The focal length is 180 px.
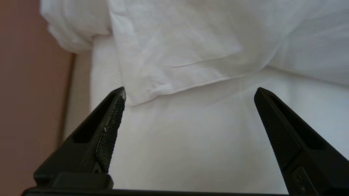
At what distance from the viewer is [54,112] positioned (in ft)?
3.806

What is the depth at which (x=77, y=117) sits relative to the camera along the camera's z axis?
1218mm

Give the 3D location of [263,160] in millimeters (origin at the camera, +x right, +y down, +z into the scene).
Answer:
(61, 42, 122)

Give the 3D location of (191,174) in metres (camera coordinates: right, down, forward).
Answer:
(0.013, 0.057, 0.136)

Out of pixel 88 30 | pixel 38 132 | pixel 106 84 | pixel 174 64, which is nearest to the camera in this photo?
pixel 174 64

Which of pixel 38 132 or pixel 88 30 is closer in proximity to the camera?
pixel 88 30

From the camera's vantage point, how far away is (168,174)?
5.66 inches

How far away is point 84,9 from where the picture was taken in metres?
0.272

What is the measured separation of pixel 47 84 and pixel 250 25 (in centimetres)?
147.2

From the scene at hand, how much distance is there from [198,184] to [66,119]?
135.6 cm

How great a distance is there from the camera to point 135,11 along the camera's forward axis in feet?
0.502

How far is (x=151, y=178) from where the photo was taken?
5.84 inches

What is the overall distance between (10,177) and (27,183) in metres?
0.073

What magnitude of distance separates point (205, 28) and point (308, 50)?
0.068 metres

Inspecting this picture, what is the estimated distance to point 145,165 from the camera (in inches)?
6.14

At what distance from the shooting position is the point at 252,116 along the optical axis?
0.136 m

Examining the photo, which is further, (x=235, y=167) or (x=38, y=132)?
(x=38, y=132)

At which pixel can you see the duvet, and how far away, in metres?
(177, 49), 0.141 metres
